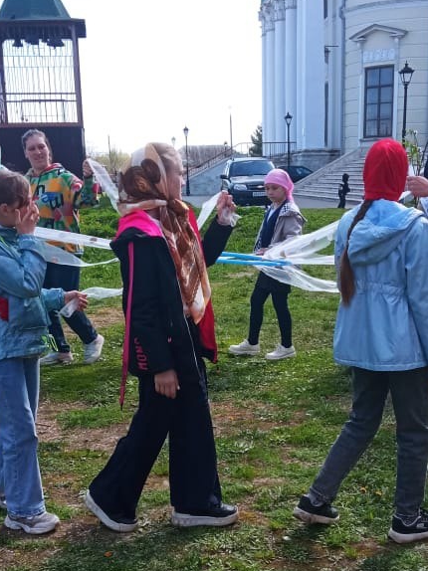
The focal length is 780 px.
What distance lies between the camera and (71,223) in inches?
297

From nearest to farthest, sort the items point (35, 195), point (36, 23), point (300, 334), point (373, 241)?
point (373, 241) → point (35, 195) → point (300, 334) → point (36, 23)

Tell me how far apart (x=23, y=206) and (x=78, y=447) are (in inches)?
84.8

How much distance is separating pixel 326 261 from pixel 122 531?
2984 millimetres

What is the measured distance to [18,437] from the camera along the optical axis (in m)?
3.91

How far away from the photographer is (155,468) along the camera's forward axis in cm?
497

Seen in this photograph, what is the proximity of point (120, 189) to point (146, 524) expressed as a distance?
176 cm

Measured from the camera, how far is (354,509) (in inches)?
163

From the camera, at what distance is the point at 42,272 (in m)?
3.91

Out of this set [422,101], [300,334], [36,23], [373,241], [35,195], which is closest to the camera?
[373,241]

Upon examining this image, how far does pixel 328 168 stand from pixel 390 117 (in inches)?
159

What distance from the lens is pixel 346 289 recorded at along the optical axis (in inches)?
146

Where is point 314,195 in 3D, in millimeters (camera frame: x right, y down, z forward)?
(4051, -3602, 31906)

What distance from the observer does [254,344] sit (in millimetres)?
7979

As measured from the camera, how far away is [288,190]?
25.1 feet

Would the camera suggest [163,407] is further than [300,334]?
No

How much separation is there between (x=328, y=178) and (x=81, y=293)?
98.1 ft

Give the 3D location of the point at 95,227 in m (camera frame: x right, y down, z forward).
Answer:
(-2.99, -1.44, 19.96)

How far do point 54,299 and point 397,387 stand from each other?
72.2 inches

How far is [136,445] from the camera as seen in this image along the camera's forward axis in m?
3.85

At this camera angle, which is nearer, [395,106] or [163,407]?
[163,407]

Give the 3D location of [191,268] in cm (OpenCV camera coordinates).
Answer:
(-11, -8, 387)

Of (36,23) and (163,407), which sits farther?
(36,23)
